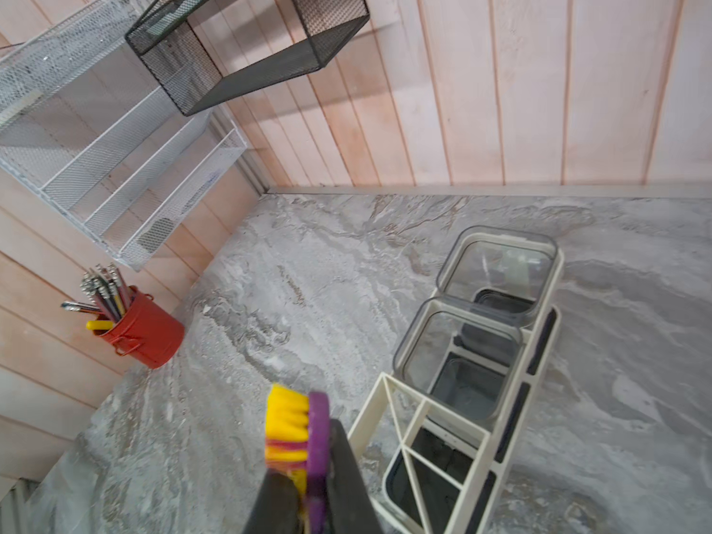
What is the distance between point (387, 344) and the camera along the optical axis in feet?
1.353

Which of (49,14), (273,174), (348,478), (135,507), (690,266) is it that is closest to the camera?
(348,478)

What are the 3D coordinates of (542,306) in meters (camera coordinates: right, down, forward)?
(0.137, 0.027, 0.261)

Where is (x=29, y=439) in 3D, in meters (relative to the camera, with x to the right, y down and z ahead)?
(-0.588, 0.291, 0.510)

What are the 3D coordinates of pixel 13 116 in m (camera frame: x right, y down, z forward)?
(-0.473, -0.194, 0.377)

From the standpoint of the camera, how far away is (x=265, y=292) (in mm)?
569

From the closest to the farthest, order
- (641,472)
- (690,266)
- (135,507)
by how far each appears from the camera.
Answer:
(641,472) < (690,266) < (135,507)

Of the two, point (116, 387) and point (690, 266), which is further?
point (116, 387)

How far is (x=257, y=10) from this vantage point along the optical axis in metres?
0.471

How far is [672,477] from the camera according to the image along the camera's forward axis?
0.263 metres

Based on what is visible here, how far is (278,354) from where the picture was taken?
18.57 inches

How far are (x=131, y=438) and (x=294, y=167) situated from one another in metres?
0.600

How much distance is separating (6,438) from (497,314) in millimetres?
785

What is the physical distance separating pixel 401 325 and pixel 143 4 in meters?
0.618

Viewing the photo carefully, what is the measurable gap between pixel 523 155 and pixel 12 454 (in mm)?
950

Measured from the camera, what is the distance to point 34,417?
51.2cm

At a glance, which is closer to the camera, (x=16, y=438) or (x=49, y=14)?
(x=49, y=14)

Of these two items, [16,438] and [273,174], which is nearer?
[16,438]

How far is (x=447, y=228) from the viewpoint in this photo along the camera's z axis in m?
0.484

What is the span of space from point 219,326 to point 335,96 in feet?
1.445

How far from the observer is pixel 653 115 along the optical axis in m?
0.378

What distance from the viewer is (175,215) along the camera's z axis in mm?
566

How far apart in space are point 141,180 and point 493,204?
1.891 ft
